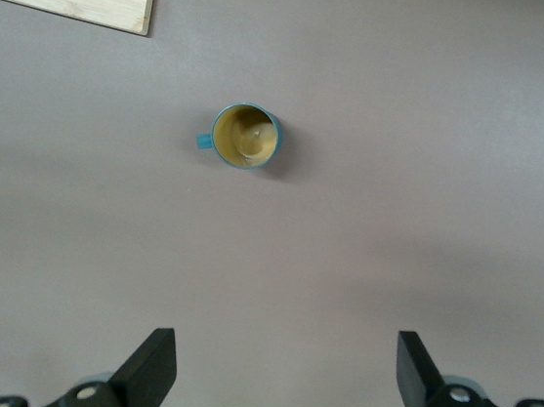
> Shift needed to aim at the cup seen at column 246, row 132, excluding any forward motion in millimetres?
86 left / 116 up
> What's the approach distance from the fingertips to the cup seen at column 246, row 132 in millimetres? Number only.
412
